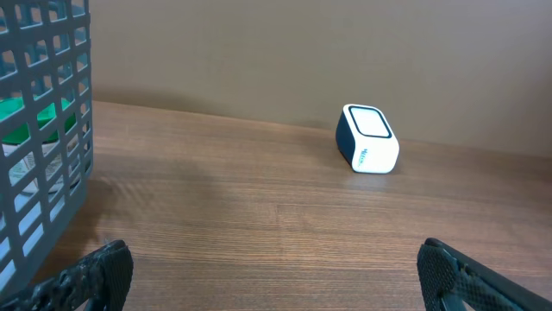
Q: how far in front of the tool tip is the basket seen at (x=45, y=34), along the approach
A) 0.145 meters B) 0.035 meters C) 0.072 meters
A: A
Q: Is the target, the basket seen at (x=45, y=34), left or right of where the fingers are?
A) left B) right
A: A
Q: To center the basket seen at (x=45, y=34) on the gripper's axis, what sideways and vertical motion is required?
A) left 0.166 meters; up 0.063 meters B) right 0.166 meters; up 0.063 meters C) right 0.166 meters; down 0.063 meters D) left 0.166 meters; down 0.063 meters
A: A
